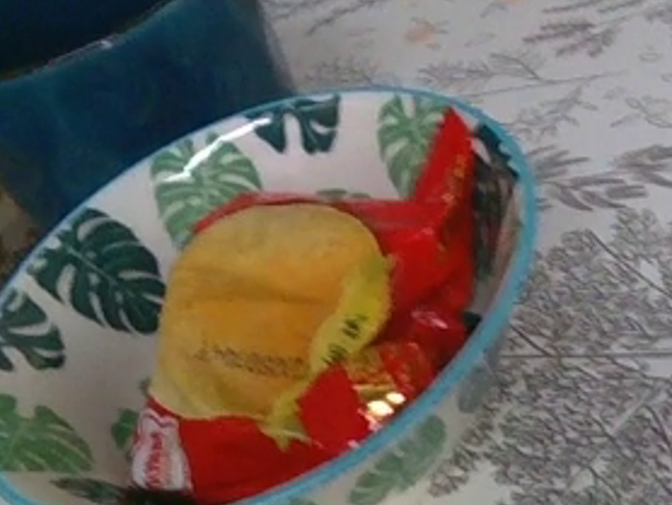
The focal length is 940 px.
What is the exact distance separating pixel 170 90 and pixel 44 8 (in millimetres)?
74

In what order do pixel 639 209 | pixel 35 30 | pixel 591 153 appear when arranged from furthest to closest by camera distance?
pixel 35 30
pixel 591 153
pixel 639 209

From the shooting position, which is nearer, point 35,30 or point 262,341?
point 262,341

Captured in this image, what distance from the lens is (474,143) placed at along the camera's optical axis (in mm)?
204

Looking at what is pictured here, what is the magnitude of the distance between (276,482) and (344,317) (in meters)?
0.036

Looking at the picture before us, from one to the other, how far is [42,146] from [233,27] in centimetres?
5.6

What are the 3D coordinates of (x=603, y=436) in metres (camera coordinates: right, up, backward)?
(0.058, -0.040, -0.199)

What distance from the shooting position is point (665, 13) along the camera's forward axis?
1.037ft

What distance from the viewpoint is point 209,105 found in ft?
0.824

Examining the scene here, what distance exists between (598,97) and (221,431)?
6.81 inches

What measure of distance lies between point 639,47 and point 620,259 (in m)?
0.103

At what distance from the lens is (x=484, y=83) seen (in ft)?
1.064

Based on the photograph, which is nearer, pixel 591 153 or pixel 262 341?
pixel 262 341

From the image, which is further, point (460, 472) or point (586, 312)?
point (586, 312)

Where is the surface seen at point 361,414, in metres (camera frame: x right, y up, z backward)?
(0.005, -0.030, -0.177)

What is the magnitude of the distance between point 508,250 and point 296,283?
4.8 cm

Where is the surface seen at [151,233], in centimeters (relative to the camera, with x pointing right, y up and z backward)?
(-4.5, 0.5, -24.3)

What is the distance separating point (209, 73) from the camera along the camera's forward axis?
248 millimetres

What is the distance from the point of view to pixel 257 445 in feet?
0.593

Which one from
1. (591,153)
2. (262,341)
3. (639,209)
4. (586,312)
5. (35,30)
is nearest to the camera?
(262,341)

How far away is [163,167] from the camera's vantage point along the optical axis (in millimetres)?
244

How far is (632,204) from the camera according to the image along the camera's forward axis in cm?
25.1

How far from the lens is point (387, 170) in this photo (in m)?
0.234
